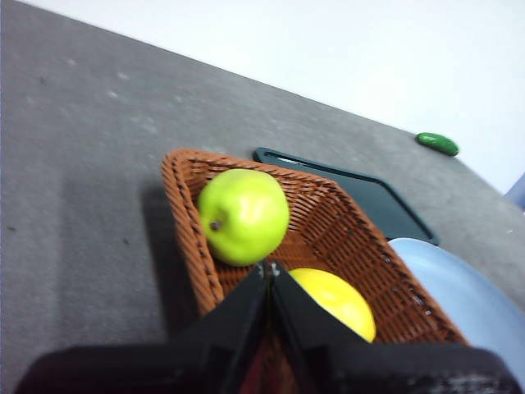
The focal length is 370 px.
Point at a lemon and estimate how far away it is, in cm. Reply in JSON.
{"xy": [336, 301], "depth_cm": 23.4}
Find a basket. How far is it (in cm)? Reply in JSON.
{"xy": [184, 214], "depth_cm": 23.7}
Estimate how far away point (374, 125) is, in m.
0.976
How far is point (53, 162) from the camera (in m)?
0.321
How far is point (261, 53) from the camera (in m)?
0.790
